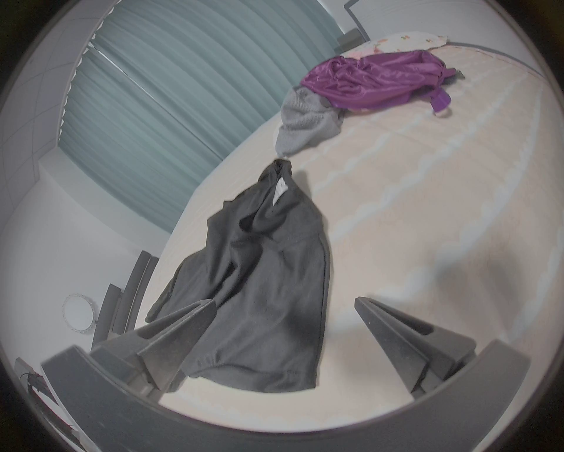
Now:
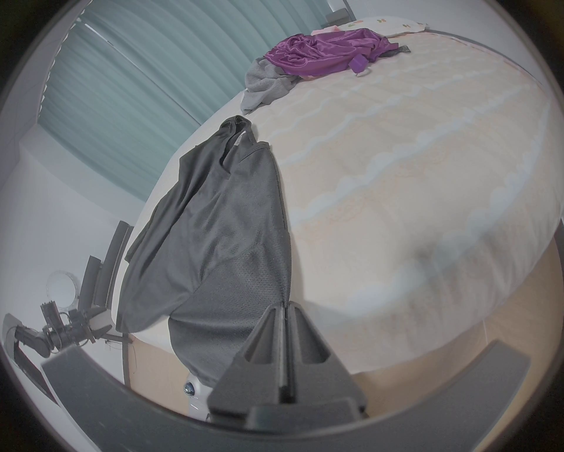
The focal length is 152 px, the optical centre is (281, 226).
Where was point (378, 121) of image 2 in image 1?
[514, 229]
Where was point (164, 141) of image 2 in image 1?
[184, 173]
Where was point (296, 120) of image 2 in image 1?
[391, 192]
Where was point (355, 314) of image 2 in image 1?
out of view
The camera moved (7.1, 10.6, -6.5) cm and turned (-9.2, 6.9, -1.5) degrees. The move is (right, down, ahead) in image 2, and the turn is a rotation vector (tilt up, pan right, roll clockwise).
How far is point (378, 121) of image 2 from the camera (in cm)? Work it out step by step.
Match in image 1: (514, 229)
Lens distortion: too large to triangulate
Depth ≈ 11.9 cm
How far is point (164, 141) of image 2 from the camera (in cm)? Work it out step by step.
Match in image 1: (184, 173)
Lens distortion: too large to triangulate
Depth ≈ 134.1 cm
